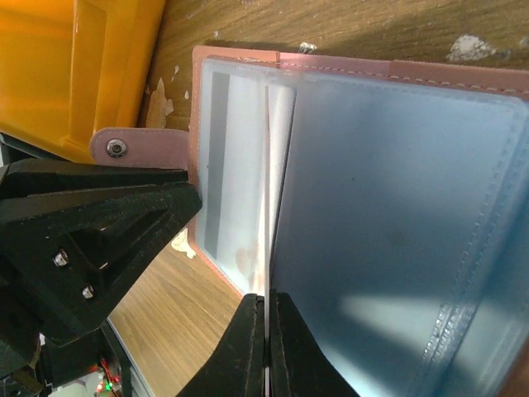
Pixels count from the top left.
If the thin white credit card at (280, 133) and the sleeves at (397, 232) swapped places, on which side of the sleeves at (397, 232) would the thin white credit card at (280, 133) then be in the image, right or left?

right

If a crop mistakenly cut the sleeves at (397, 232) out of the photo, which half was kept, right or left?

left

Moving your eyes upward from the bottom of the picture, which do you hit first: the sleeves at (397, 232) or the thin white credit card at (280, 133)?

the sleeves

